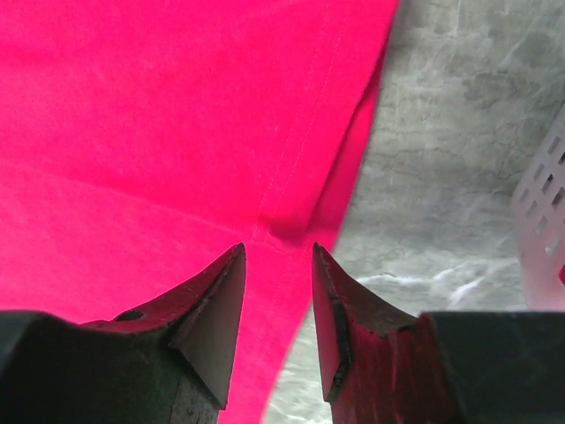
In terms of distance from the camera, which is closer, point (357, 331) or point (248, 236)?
point (357, 331)

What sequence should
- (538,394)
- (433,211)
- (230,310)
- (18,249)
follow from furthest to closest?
(18,249) > (433,211) > (230,310) > (538,394)

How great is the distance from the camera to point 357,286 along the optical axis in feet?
0.320

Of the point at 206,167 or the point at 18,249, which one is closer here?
the point at 206,167

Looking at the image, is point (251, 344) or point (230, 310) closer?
point (230, 310)

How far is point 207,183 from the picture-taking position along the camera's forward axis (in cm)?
17.3

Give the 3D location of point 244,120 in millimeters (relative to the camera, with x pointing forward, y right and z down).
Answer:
(156, -20, -40)

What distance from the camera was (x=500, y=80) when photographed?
0.138 meters

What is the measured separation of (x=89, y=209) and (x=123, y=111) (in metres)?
0.066

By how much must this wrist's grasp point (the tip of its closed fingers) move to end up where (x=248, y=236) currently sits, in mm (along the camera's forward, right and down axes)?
(35, -16, -5)

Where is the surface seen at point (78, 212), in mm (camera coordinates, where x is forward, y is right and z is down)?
(195, -120, 1)

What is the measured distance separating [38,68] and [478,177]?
208 millimetres

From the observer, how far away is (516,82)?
0.138 m

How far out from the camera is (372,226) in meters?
0.176

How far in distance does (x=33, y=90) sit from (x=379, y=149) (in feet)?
0.539

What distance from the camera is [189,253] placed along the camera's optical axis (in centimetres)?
19.8

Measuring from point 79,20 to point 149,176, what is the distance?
0.236ft

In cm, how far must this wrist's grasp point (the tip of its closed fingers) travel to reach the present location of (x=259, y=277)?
5.5

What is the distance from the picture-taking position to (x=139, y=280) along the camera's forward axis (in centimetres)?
21.3

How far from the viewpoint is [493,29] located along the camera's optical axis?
5.16 inches

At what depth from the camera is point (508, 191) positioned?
0.520ft

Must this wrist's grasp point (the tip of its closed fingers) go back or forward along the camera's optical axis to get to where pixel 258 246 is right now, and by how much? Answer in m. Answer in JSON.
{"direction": "forward", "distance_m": 0.039}

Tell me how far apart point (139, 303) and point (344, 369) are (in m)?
0.196

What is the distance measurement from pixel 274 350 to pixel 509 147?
0.177 meters

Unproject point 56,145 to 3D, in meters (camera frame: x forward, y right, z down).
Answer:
(0.174, -0.118, -0.033)

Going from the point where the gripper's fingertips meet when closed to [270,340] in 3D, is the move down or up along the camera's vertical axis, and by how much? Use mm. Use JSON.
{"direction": "down", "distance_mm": 65}

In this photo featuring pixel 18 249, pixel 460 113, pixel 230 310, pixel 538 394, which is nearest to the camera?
pixel 538 394
